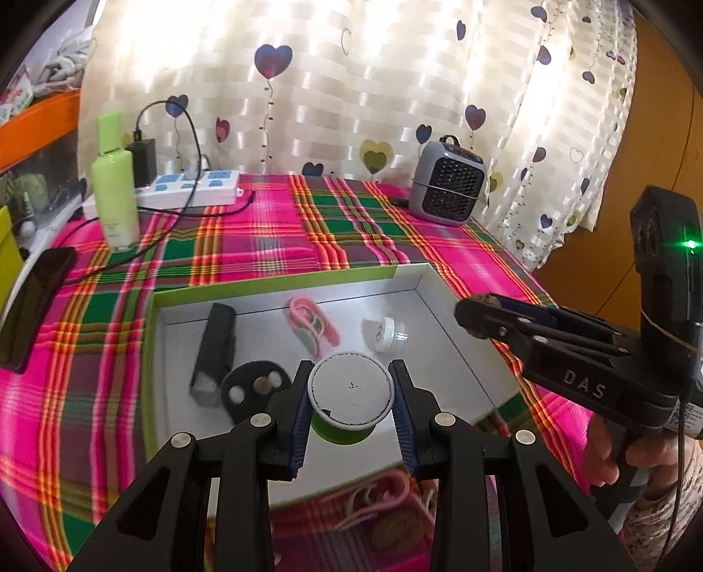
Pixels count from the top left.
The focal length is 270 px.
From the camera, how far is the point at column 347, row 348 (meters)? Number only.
0.20
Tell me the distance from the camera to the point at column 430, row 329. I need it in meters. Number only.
0.24
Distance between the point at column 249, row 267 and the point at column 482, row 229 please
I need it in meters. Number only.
0.44
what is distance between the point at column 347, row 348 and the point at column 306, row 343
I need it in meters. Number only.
0.03
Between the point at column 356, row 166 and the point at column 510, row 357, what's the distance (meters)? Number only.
0.46
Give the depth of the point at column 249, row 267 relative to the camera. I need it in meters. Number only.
0.25
